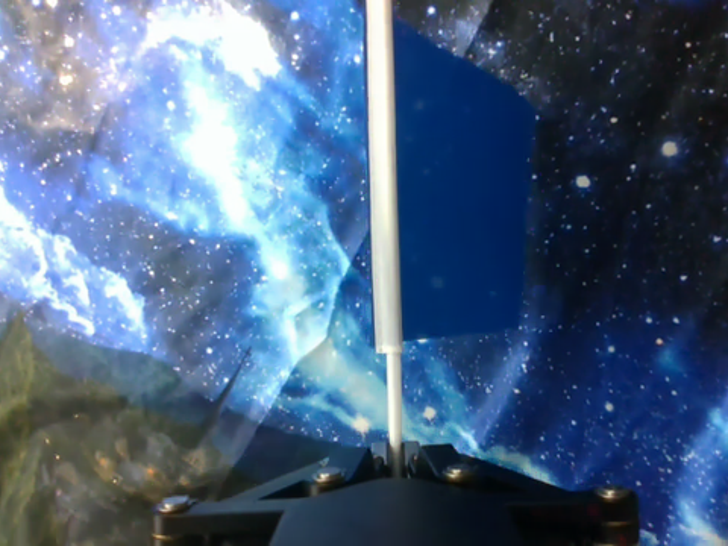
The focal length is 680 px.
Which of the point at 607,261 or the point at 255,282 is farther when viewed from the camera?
the point at 255,282

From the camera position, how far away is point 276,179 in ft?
1.543

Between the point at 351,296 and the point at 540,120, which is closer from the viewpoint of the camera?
the point at 540,120

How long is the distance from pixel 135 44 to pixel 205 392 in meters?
0.247

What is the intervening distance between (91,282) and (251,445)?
165 millimetres

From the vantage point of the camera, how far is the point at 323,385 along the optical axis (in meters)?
0.479

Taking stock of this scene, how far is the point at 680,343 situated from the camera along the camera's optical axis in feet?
1.382

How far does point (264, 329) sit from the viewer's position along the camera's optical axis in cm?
48.5

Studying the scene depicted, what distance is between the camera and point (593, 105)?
0.417 metres

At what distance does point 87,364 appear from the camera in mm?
520

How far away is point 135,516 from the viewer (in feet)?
1.724

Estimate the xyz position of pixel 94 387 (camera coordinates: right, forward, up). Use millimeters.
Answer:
(-197, 521, -84)

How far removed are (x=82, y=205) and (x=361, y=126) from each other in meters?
0.212

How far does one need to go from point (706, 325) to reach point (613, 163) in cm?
11.6

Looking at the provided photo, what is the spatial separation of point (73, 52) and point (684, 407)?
0.476 m

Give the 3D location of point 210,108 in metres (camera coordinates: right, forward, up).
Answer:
(-0.105, 0.476, 0.112)

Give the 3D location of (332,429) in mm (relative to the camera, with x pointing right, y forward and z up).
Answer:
(-21, 481, -109)

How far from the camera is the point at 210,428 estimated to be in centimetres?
50.3

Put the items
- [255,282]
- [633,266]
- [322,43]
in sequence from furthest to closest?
[255,282] > [322,43] > [633,266]

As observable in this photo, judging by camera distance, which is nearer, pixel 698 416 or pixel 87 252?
pixel 698 416

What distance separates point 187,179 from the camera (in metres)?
0.485

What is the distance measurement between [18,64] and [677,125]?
451mm

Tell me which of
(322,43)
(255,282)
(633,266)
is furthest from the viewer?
(255,282)
